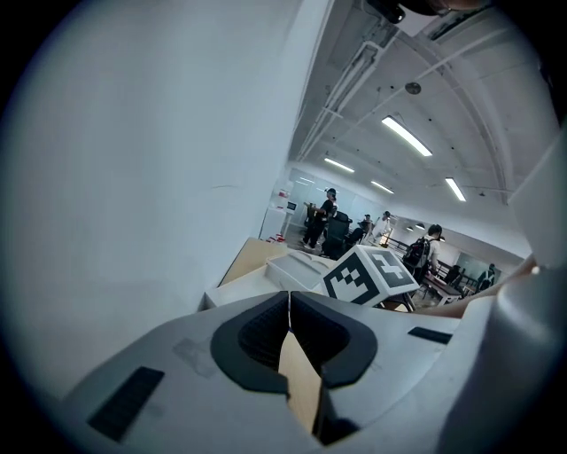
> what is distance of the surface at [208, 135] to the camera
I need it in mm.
~134 mm
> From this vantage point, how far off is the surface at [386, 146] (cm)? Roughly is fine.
~308 cm
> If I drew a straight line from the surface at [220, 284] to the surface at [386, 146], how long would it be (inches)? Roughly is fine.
~194 in
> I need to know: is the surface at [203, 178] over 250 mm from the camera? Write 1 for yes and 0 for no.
0
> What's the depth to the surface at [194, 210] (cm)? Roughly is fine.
~17 cm
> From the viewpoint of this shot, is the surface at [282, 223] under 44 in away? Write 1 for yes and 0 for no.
0
